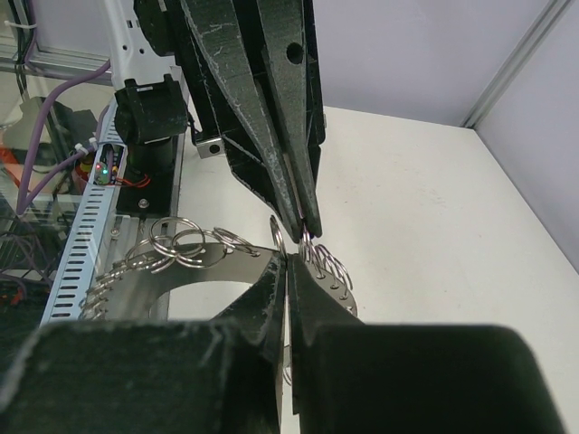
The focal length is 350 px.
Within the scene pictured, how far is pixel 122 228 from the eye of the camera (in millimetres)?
463

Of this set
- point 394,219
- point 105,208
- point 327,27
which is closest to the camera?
point 105,208

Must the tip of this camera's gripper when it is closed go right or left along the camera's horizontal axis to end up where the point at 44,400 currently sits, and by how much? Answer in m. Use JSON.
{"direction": "left", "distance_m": 0.020}

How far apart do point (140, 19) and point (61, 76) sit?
0.498 meters

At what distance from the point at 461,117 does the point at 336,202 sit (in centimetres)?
56.2

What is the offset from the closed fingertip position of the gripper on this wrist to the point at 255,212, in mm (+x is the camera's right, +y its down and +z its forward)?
(-52, -29, 387)

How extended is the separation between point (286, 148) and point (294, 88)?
0.027m

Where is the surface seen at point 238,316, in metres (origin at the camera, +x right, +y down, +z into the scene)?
(-0.012, 0.023, 0.082)

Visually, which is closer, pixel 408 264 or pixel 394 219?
pixel 408 264

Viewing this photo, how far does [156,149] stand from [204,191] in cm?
9.1

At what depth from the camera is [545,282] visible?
599mm

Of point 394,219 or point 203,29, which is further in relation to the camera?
point 394,219

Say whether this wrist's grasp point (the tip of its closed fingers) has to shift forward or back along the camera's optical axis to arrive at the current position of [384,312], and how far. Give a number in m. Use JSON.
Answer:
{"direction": "forward", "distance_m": 0.331}

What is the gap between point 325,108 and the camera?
2.553 ft

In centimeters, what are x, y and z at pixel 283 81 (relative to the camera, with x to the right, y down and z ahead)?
(-0.3, -6.0, 15.3)

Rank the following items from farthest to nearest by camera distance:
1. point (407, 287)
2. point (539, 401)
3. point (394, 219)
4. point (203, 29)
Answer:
point (394, 219) > point (407, 287) > point (203, 29) > point (539, 401)

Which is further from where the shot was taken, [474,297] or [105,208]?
[474,297]

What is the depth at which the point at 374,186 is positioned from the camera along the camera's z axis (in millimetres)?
648

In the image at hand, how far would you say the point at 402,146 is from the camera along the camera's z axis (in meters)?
0.760

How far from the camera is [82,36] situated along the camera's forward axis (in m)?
0.666

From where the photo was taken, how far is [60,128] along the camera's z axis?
725 mm

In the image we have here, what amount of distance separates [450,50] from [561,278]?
0.525 m

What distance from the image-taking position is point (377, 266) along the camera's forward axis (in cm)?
52.9

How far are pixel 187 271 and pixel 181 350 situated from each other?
0.121 metres

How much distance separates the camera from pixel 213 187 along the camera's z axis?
547 mm

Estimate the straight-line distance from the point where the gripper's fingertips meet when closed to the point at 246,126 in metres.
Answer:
0.061

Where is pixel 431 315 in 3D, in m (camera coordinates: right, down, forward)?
(0.199, 0.135, 0.496)
